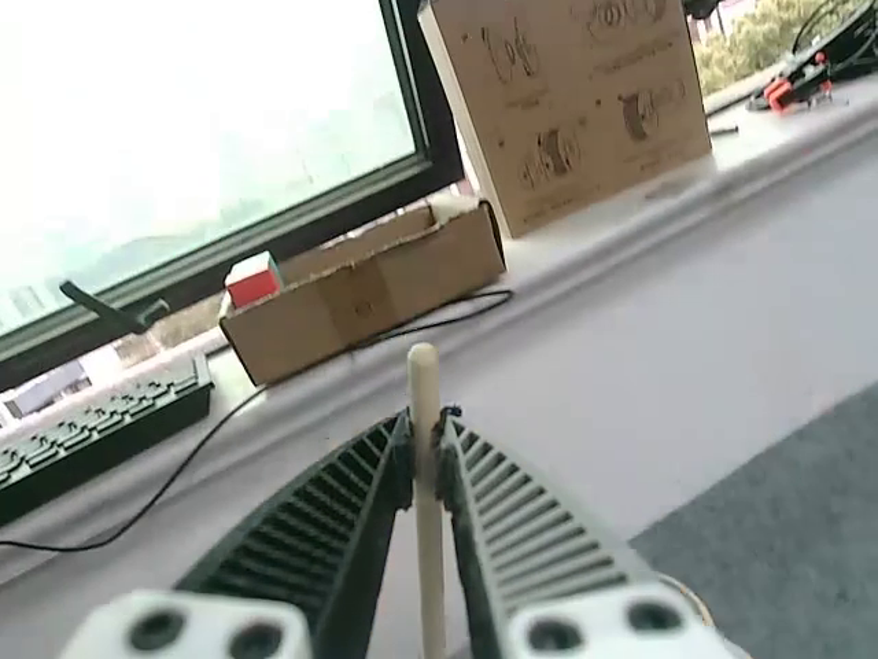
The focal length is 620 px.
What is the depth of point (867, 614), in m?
0.402
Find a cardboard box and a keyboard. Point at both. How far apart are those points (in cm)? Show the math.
Cardboard box: pixel (351, 288), depth ≈ 38.7 cm
Keyboard: pixel (47, 463), depth ≈ 35.8 cm
Offset in the image plane ≈ 20.0 cm
Depth offset = 38.7 - 35.8 = 2.9 cm
Total distance = √(offset in the image plane² + depth offset²) = √(20.0² + 2.9²) = 20.2 cm
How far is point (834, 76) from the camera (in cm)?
51.7
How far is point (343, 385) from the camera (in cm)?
39.7
